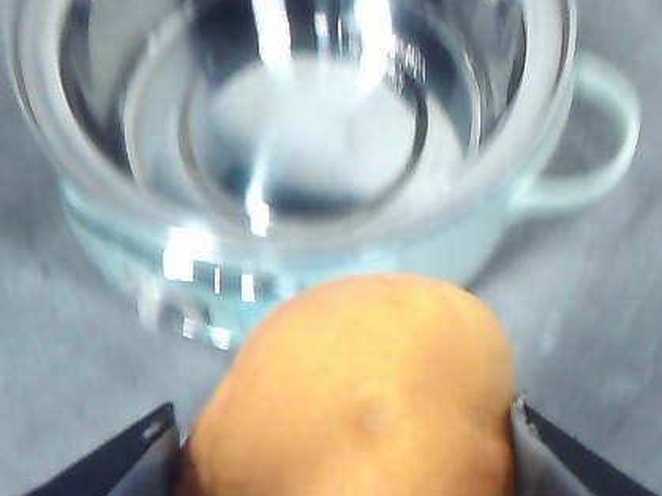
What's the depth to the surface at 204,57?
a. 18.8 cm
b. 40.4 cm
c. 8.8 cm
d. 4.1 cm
b. 40.4 cm
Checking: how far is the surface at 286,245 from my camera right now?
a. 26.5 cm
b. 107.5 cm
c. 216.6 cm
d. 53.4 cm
a. 26.5 cm
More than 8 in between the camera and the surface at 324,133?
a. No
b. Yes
b. Yes
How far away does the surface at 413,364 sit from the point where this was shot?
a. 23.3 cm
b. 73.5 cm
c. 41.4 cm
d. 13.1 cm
d. 13.1 cm
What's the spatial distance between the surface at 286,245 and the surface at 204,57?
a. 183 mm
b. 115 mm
a. 183 mm
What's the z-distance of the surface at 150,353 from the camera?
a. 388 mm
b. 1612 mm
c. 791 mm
a. 388 mm
